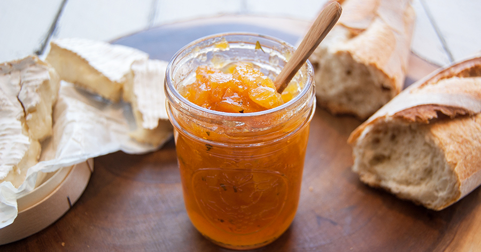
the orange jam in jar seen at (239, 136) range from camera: 22 cm
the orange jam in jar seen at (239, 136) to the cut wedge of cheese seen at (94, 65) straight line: 16 cm
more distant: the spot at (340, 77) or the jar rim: The spot at (340, 77)
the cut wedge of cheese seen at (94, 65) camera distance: 34 cm
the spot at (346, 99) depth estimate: 38 cm
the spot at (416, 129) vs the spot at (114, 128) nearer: The spot at (416, 129)
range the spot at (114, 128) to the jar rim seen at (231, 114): 15 cm
